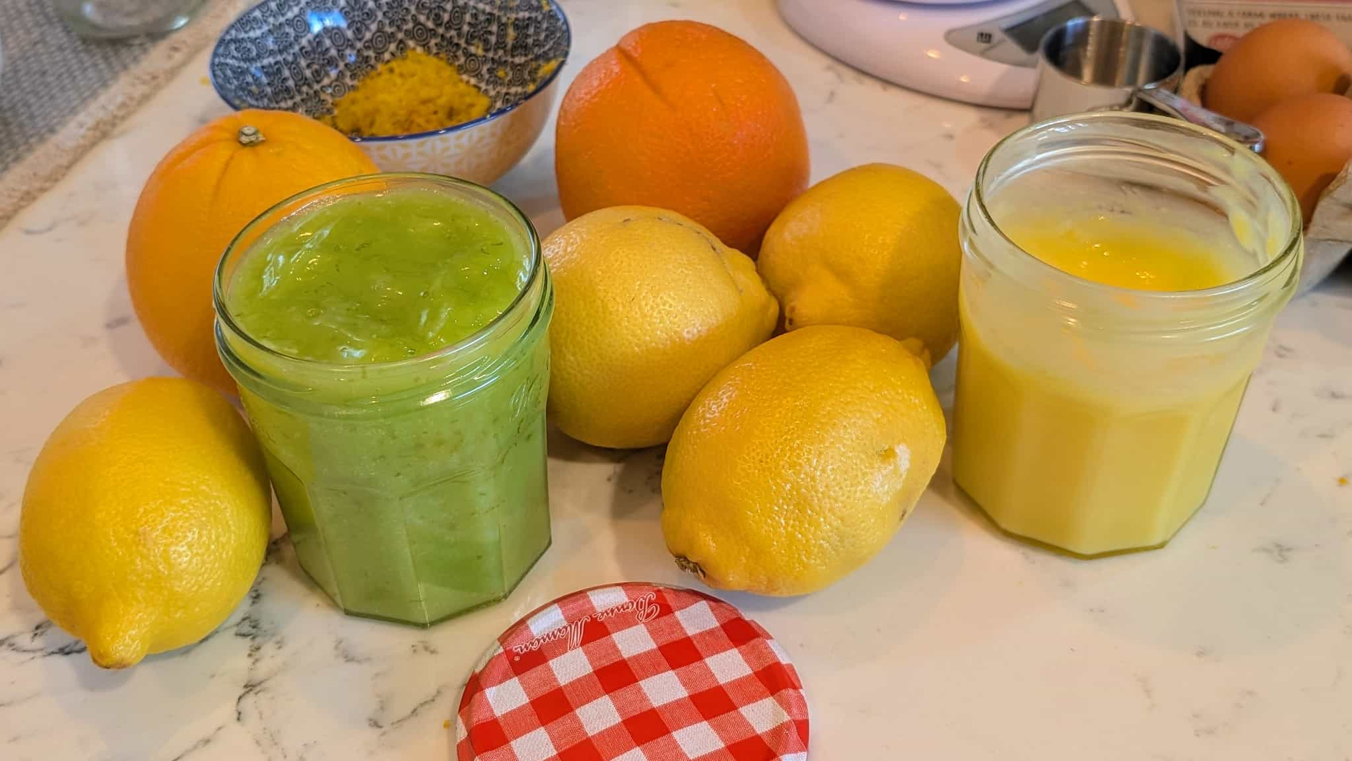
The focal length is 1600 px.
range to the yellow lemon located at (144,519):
37.4 cm
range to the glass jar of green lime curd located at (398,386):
35.8 cm
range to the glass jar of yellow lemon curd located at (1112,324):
37.5 cm
